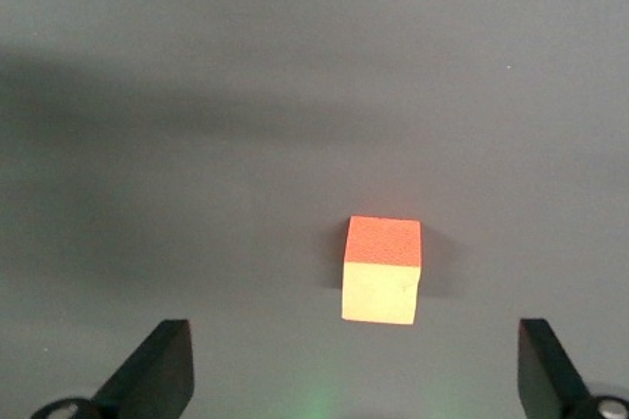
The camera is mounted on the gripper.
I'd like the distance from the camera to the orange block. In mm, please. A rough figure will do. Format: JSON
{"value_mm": 436}

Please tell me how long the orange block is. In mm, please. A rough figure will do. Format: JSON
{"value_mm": 84}

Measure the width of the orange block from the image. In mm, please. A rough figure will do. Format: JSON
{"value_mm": 58}

